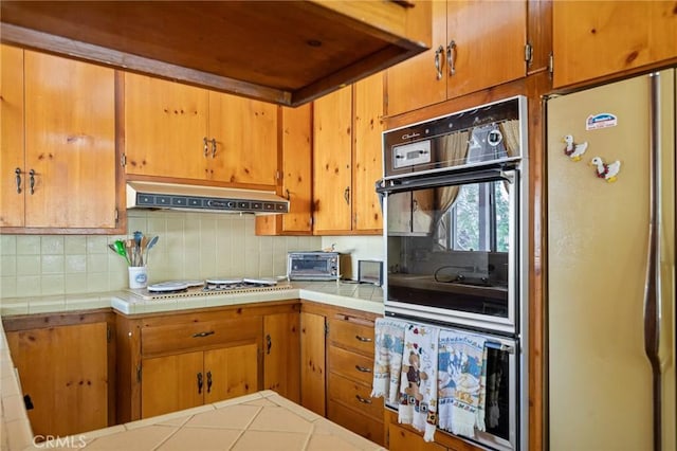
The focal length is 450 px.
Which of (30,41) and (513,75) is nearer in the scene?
(30,41)

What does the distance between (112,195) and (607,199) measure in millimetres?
2343

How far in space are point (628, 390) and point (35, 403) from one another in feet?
8.23

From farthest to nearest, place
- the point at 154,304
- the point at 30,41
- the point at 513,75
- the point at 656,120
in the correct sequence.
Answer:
1. the point at 154,304
2. the point at 513,75
3. the point at 656,120
4. the point at 30,41

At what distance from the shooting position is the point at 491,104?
1.70 m

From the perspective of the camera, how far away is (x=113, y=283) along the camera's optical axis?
8.93 ft

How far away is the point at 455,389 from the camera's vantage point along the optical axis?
1.73m

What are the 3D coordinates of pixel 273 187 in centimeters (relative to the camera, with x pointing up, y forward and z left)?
(26, 309, 44)

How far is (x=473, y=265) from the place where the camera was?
177 centimetres

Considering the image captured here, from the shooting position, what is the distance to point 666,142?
4.03 feet

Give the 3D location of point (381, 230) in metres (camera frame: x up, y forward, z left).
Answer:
(-0.03, 2.61, -0.25)

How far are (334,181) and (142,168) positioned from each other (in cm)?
117

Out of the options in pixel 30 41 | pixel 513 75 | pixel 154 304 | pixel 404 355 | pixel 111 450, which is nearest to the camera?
pixel 30 41

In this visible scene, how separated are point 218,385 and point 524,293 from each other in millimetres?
1745

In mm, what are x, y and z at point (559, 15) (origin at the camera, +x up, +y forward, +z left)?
(699, 1508, -735)

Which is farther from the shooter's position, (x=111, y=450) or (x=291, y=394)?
(x=291, y=394)

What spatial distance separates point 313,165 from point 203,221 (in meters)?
0.85

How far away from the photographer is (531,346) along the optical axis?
157cm

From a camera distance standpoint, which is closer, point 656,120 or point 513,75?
point 656,120

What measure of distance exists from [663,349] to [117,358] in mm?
2414

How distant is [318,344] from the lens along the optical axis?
265 centimetres

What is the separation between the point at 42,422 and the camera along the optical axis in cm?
222

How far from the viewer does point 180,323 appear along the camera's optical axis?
94.6 inches
